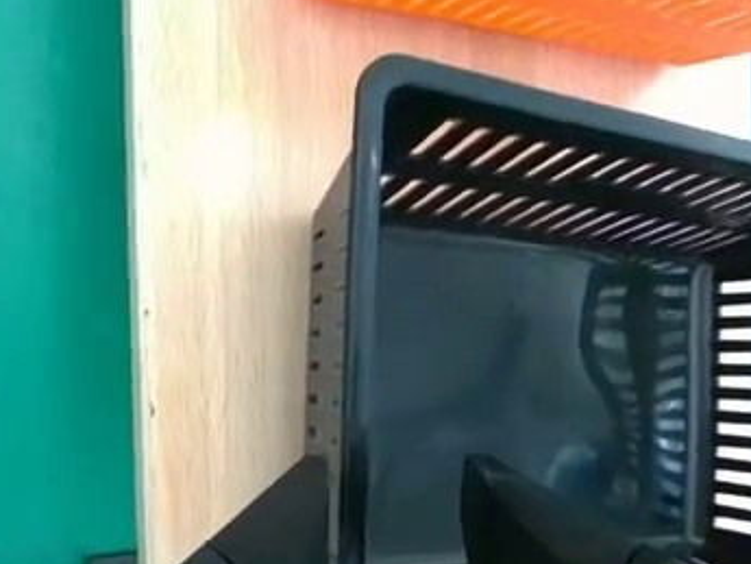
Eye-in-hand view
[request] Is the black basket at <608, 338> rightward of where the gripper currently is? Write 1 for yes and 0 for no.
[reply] 1
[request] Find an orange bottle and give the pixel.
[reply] Not in view.
